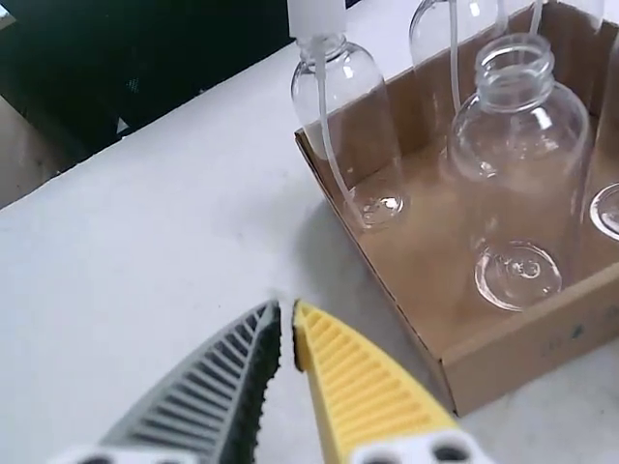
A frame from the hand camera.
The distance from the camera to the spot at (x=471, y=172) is 0.160 metres.
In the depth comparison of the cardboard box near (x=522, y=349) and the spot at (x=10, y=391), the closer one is the cardboard box near (x=522, y=349).
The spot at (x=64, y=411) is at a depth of 0.256 metres.
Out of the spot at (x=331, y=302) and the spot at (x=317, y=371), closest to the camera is the spot at (x=317, y=371).
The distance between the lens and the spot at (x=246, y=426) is 0.091 metres.
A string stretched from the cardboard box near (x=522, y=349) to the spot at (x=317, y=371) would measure 0.090 metres.
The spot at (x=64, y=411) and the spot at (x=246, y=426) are 0.220 metres apart.
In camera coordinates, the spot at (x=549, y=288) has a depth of 0.201 metres.
